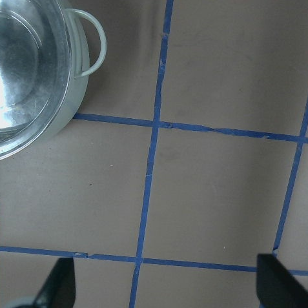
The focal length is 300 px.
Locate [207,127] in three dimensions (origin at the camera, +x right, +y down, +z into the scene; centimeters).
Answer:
(8.3, -4.3, 47.6)

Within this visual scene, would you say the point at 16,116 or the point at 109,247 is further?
the point at 109,247

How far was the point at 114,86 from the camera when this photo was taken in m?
0.45

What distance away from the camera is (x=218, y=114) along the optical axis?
1.551ft

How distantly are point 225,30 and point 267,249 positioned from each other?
0.37 metres

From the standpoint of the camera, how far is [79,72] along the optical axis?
34.8 cm

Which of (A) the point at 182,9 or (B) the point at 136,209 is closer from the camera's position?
(A) the point at 182,9

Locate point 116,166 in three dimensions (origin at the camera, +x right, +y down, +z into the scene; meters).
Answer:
(-0.061, 0.020, 0.480)

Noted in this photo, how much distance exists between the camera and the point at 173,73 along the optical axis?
1.491 ft

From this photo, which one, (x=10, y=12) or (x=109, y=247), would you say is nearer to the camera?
(x=10, y=12)

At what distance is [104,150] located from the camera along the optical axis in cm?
47.4

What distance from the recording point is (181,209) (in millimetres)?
503

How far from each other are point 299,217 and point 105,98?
380mm

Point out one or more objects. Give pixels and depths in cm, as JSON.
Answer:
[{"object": "lid", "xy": [5, 82], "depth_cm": 35.5}]

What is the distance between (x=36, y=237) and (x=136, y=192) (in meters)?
0.18

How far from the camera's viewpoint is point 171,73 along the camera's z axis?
0.45m

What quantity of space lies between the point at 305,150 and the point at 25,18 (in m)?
0.45

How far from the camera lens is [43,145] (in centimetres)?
46.5
